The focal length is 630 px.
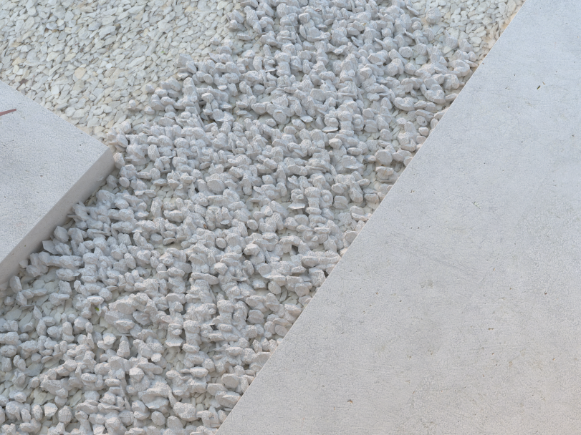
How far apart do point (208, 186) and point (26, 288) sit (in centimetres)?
67

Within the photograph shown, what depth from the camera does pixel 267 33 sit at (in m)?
2.48

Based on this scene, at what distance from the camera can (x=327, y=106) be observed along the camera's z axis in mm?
2318

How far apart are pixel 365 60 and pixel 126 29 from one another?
0.92m

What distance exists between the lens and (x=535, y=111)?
230 centimetres

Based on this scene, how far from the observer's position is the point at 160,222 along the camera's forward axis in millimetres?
2055

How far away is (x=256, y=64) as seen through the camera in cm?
239

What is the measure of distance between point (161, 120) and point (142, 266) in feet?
1.81

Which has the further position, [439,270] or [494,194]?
[494,194]

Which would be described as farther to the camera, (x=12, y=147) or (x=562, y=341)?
(x=12, y=147)

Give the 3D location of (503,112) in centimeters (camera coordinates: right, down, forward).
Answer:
(74, -36, 230)

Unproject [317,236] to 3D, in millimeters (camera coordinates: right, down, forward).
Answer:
(88, 63, 2065)

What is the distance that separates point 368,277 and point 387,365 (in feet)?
0.94

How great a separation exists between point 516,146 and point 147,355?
141 cm

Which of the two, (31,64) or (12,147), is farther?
(31,64)

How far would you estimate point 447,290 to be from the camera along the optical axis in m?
1.95

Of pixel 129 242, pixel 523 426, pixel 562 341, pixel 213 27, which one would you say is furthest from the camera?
pixel 213 27

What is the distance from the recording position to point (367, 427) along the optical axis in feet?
5.71

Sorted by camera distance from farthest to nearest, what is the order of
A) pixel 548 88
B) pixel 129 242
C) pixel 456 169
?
pixel 548 88
pixel 456 169
pixel 129 242

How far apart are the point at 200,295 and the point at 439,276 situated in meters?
0.75

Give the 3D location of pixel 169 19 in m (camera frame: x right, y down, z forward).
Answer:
(-0.47, -0.76, 2.53)

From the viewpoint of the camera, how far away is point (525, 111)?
2.30 meters

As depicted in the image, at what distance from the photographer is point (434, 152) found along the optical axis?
2204 mm
